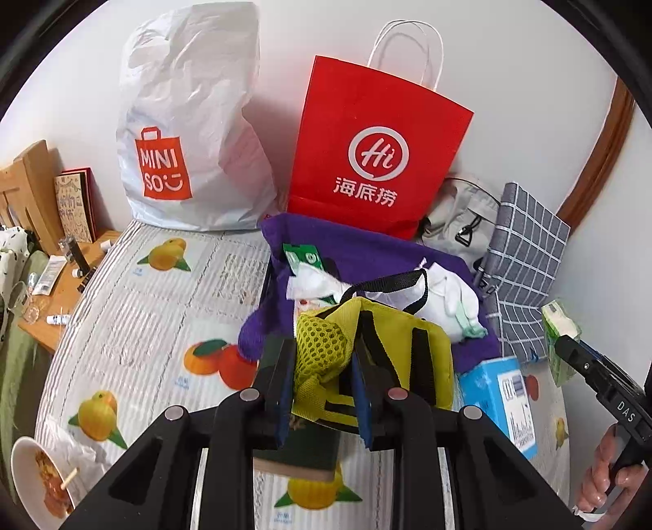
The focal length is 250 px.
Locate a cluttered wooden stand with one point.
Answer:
[61,277]

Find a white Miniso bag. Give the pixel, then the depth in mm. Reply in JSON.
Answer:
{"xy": [183, 122], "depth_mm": 194}

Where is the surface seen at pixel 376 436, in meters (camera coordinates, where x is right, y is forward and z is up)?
(0.016, 0.063, -0.046)

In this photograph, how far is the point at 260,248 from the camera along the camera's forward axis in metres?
0.36

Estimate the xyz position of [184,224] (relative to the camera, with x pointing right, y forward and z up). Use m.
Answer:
(-0.207, 0.329, 0.088)

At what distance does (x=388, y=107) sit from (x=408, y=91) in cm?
3.7

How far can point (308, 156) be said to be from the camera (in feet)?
1.05

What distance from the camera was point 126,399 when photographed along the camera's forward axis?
18.5 cm

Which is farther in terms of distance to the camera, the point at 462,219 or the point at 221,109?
the point at 462,219

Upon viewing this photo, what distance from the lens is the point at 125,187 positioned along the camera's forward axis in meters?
0.27

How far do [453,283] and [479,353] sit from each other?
0.359 ft

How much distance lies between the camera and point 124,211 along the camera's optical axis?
494 mm

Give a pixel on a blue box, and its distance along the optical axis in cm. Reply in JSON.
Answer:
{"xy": [501, 391], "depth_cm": 22.8}

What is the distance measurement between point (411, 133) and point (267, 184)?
22.2cm

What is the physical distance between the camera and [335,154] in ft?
1.03

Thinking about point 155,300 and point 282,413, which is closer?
point 282,413

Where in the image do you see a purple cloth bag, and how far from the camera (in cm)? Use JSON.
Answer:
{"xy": [366, 253], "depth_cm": 39.2}

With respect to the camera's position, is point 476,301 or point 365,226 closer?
point 476,301

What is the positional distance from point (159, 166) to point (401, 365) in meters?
0.32

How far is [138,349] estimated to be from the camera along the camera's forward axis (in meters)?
0.22

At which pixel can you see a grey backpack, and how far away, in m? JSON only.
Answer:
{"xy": [460, 220], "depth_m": 0.396}

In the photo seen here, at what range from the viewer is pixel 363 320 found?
131mm

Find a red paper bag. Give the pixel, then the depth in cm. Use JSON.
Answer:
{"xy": [375, 142], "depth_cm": 29.4}
